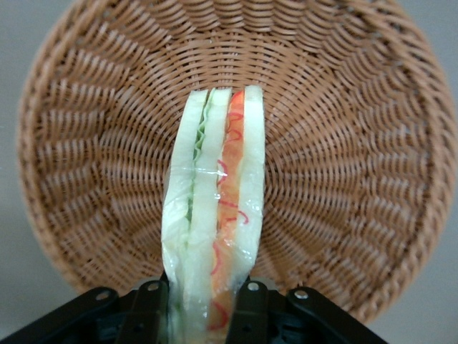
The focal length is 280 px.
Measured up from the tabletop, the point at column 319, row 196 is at 0.017 m.
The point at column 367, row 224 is 0.025 m above the tabletop.
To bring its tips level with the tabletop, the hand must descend 0.089 m.
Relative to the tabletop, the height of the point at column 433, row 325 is 0.000 m.
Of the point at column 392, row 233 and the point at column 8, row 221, the point at column 8, row 221 is lower.
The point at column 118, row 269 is 0.030 m above the tabletop.
